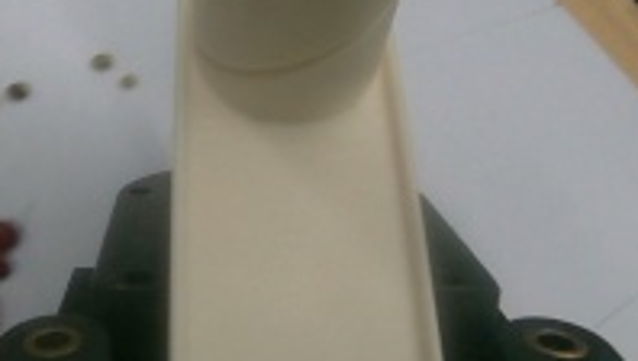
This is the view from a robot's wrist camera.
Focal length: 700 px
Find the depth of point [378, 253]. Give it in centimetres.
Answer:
8.4
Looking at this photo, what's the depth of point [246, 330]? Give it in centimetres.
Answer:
7.7
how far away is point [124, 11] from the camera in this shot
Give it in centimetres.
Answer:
23.1
